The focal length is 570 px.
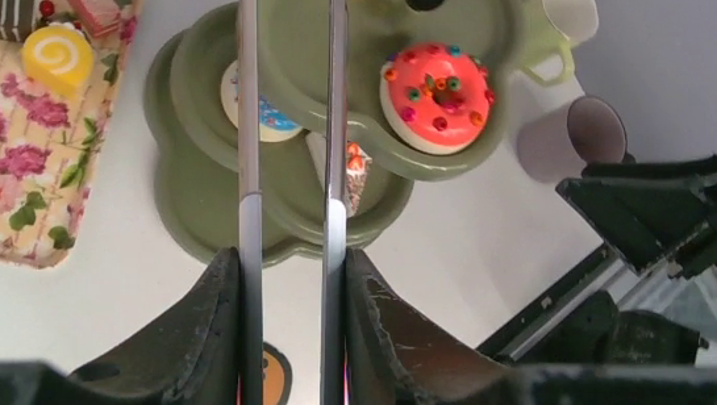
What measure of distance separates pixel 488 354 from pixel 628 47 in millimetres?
452

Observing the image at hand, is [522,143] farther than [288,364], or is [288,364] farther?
[522,143]

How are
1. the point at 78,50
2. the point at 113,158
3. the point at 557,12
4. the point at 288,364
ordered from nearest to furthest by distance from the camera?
the point at 78,50 → the point at 113,158 → the point at 288,364 → the point at 557,12

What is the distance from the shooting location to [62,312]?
0.456m

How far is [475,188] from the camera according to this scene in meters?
0.678

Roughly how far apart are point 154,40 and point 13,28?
12.6 centimetres

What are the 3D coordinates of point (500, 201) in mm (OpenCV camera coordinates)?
(166, -1, 690)

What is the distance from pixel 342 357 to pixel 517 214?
609 millimetres

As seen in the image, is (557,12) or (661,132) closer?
(557,12)

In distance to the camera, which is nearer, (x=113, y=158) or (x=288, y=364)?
(x=113, y=158)

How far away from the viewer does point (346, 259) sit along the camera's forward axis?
5.22 inches

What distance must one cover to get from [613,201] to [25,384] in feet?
1.345

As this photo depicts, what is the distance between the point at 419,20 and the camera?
366 millimetres

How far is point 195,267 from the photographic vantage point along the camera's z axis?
1.689ft

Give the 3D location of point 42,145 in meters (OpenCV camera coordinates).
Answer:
(-0.278, -0.050, 0.470)

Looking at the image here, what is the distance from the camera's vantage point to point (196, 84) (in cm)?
40.3

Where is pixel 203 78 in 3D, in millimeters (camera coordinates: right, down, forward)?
(-115, -92, 408)

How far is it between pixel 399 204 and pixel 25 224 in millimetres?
314

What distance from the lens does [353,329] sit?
0.340ft

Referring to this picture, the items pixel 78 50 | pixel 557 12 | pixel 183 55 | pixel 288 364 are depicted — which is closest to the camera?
pixel 183 55

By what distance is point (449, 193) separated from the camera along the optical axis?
65.9 cm

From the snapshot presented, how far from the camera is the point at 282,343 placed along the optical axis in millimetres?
538
